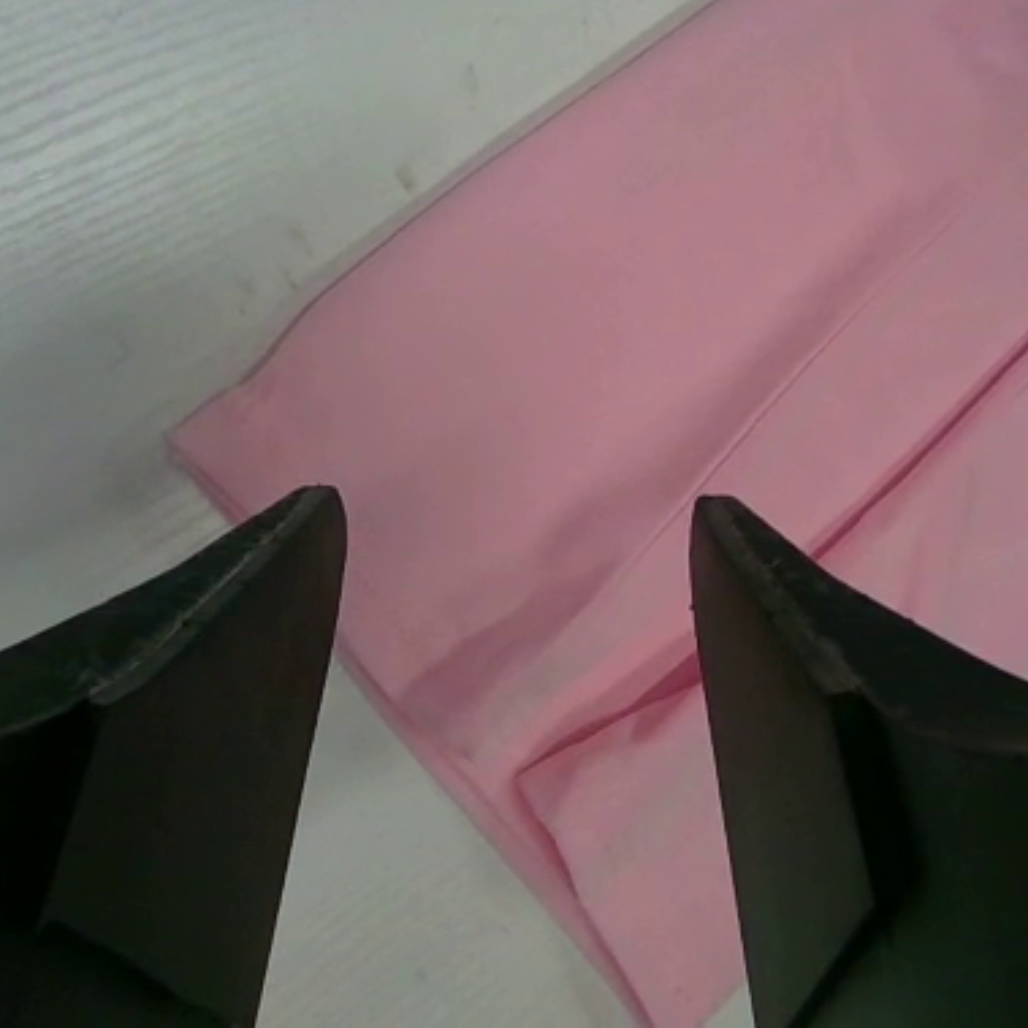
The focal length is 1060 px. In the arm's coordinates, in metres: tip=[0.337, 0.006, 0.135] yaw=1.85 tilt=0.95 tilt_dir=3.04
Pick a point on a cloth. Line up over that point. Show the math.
Cloth: at (926, 256)
Going straight down, the gripper lands at: (313, 454)
Error right in the image ≈ 0.191 m
Error up in the image ≈ 0.056 m
Image right, in the arm's axes = (cos(yaw), sin(yaw)) = (cos(1.85), sin(1.85)) = (-0.276, 0.961)
Image up, in the arm's axes = (-sin(yaw), cos(yaw)) = (-0.961, -0.276)
Move = error right * image right + error up * image up = 0.191 * (-0.276, 0.961) + 0.056 * (-0.961, -0.276) = (-0.107, 0.168) m
New position = tip + move = (0.337, 0.006) + (-0.107, 0.168) = (0.230, 0.174) m
Length of the move = sqrt((-0.107)^2 + 0.168^2) = 0.199 m
Lined up already (within 0.02 m)? 0.199 >= 0.02, so no
